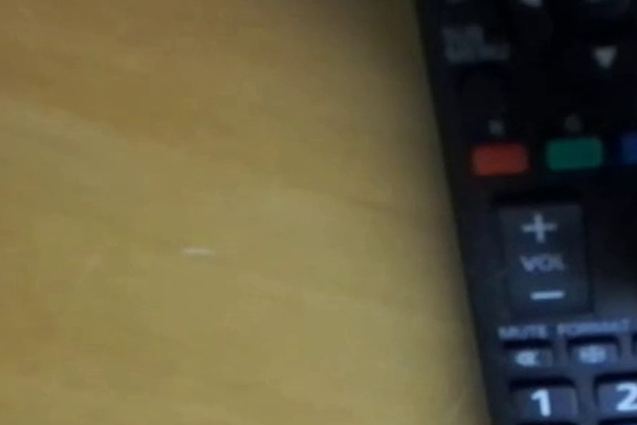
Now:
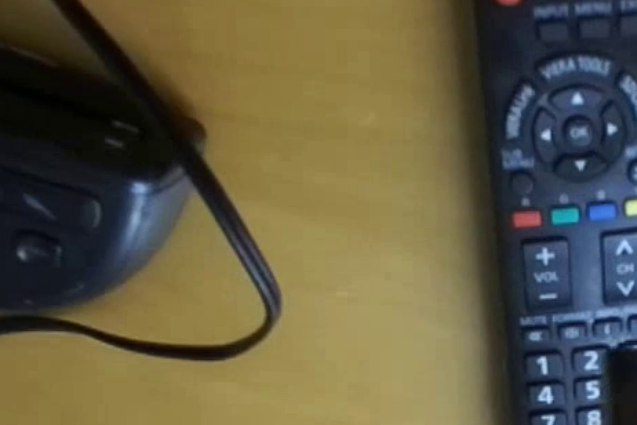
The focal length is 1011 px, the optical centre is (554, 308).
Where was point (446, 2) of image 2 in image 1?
out of view
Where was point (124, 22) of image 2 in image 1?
out of view
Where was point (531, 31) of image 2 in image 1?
out of view
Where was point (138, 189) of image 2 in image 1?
out of view
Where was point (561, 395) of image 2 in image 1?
out of view
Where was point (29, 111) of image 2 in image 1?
out of view
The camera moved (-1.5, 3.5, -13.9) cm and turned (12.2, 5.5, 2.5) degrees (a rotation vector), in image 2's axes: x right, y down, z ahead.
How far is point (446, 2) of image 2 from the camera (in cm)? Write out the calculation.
Same point in image 1: out of view, so can't triangulate
Depth ≈ 27.9 cm
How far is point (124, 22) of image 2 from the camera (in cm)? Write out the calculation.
Same point in image 1: out of view, so can't triangulate
Depth ≈ 27.1 cm
